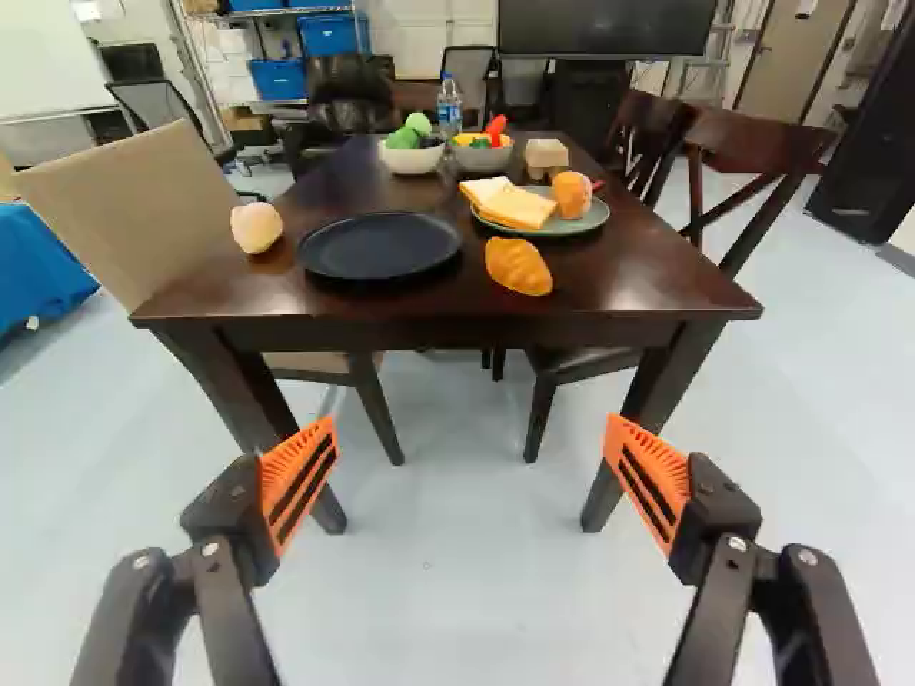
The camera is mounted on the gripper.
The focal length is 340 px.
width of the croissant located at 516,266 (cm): 8.9
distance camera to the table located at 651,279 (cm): 47.2
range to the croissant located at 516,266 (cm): 43.3
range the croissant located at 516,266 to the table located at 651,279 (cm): 19.6
